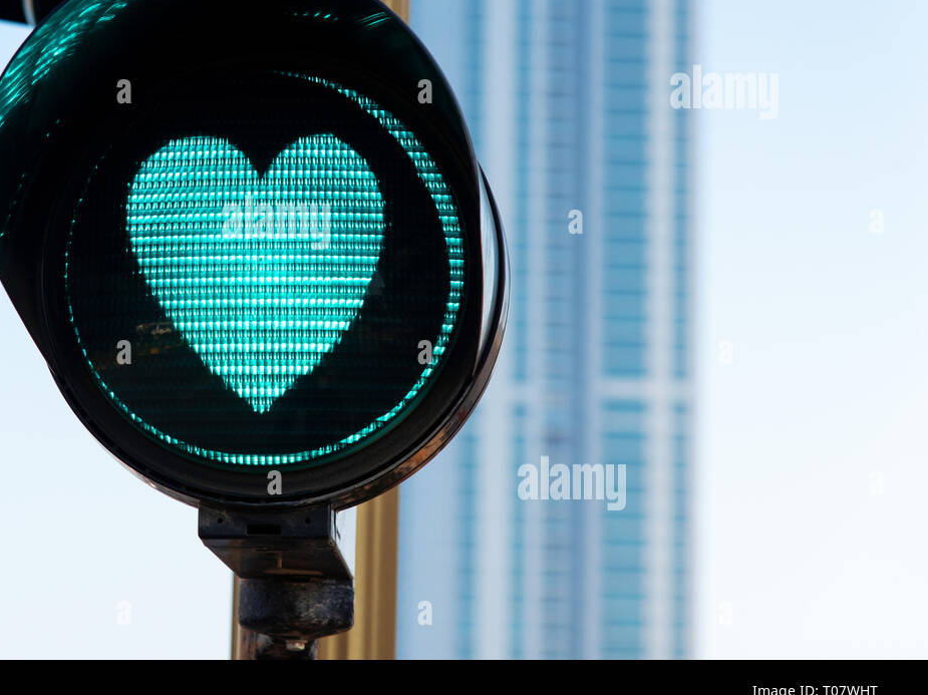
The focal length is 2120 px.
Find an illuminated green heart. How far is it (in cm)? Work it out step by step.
Location: (257, 253)
Endpoints: (189, 140), (319, 359)
Apparent size = √((319 − 189)² + (359 − 140)²) = 255 px
Physical size ≈ 13.0 cm
Depth = focal length × physical size ÷ apparent size = 2120 × 13.0 ÷ 255 = 108.1 cm
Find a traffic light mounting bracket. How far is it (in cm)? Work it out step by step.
Location: (283, 576)
Endpoints: (244, 509), (315, 653)
Apparent size = √((315 − 244)² + (653 − 509)²) = 161 px
Physical size ≈ 8.4 cm
Depth = focal length × physical size ÷ apparent size = 2120 × 8.4 ÷ 161 = 110.6 cm
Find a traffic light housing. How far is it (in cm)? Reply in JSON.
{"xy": [244, 231], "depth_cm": 108.8}
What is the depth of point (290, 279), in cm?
107.6
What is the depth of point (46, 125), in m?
1.14
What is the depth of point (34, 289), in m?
1.10
